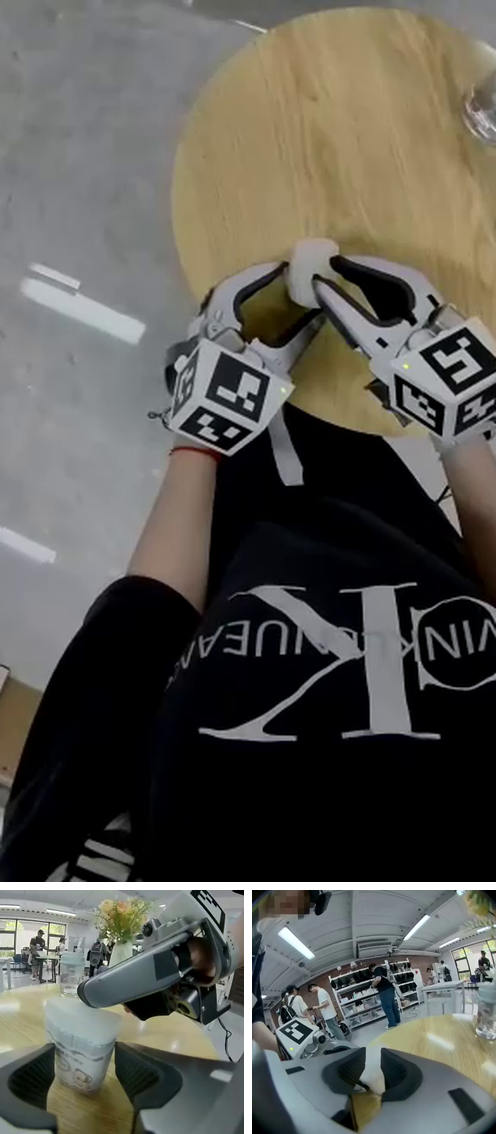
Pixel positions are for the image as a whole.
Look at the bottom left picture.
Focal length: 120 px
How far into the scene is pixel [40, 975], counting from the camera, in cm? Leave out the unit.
291.4
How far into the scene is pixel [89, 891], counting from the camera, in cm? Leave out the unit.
227.3
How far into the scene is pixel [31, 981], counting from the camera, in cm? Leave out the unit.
278.7
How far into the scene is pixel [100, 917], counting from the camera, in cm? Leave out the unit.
23.0
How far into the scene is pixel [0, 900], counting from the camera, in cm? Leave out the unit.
133.5
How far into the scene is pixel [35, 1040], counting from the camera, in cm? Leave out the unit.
16.0
